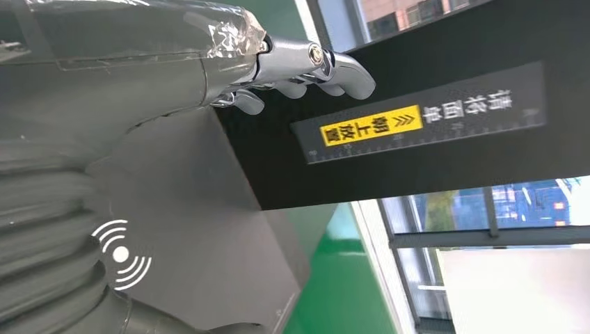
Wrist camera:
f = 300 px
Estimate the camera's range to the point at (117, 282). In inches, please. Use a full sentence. The point at (117, 282) is at a depth of 8.6 inches.
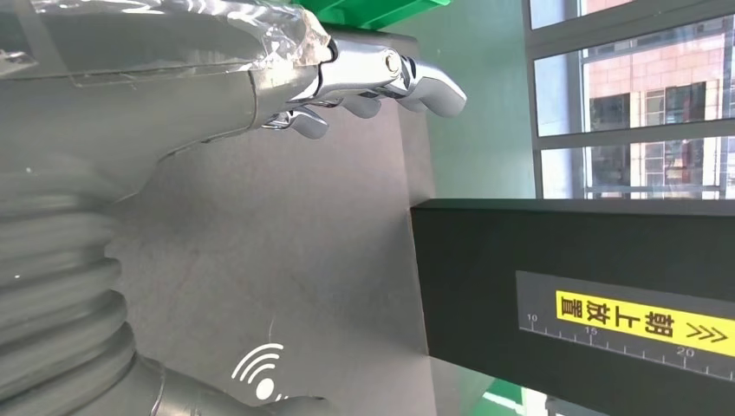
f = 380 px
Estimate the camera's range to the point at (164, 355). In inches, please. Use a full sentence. The point at (164, 355) is at a depth of 6.8 inches.
